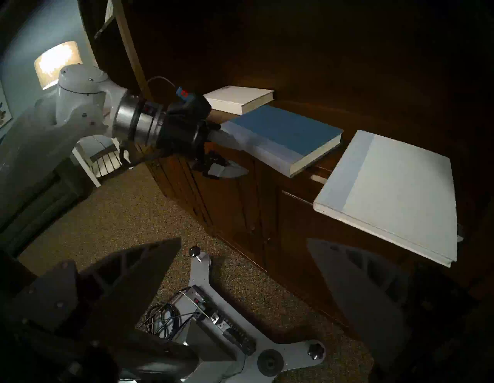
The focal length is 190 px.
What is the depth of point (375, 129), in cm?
41.0
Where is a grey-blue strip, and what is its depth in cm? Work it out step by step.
Pixel: (340, 182)
Edge pixels: (337, 164), (358, 173)
Span in pixels = sqrt((358 - 337)^2 + (173 - 164)^2) = 23 px
Real span: about 3.6 cm
Depth = focal length * real span / span in pixels = 190 * 3.6 / 23 = 29.7 cm
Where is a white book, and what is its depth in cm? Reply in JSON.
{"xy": [237, 100], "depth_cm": 56.8}
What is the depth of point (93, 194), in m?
1.711
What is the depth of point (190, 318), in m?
0.721
